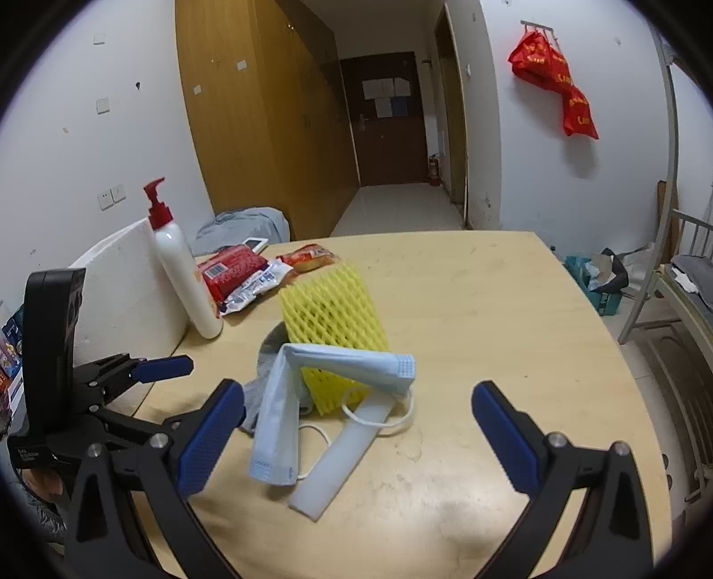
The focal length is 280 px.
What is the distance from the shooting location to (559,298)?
10.36 inches

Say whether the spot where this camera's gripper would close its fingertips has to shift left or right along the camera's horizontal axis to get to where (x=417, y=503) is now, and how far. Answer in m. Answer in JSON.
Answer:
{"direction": "right", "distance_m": 0.037}

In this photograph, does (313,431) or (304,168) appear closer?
(313,431)

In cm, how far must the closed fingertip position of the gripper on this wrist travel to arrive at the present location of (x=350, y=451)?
7.5

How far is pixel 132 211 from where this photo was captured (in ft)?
3.286

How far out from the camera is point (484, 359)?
221 mm

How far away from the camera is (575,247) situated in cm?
129.6

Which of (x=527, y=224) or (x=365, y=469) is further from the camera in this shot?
(x=527, y=224)

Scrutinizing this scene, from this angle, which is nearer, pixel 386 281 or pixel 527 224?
pixel 386 281

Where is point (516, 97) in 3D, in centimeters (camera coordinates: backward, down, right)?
(-89.6, -103.1, 79.8)

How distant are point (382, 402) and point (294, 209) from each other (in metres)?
1.739

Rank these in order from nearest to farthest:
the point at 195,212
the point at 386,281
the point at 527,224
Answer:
1. the point at 386,281
2. the point at 527,224
3. the point at 195,212

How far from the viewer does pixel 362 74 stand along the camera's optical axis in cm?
279.9

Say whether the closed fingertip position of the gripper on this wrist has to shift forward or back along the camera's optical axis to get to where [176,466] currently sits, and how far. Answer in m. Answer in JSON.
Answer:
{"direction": "back", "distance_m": 0.074}

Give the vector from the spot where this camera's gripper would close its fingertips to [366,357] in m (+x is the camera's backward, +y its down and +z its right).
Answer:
(-0.044, -0.002, 0.005)

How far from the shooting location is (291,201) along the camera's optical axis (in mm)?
1680

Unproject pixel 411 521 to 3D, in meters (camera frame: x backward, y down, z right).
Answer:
(-0.127, 0.135, 0.033)

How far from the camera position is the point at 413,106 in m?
3.004

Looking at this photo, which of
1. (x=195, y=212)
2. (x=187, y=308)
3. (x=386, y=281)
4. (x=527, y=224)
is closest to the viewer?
(x=187, y=308)

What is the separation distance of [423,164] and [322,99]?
186.4 centimetres

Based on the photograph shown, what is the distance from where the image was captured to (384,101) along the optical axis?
3.023 metres

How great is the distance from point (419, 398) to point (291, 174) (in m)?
1.788

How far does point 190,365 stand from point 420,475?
0.681 feet

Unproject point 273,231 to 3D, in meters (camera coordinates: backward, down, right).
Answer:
(-1.532, -0.424, -0.496)

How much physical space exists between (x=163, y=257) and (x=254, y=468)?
23.0 centimetres

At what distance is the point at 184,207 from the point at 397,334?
1.727 m

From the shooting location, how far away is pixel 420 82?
2.749 metres
